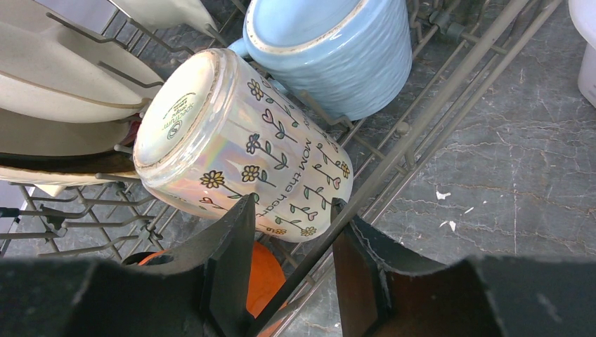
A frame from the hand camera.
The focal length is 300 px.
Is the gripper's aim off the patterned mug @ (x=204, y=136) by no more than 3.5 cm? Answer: No.
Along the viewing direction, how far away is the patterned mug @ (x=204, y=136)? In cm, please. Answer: 15 cm.
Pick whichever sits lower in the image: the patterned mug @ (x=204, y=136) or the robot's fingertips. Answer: The robot's fingertips.
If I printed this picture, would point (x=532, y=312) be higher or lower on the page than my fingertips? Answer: Lower.
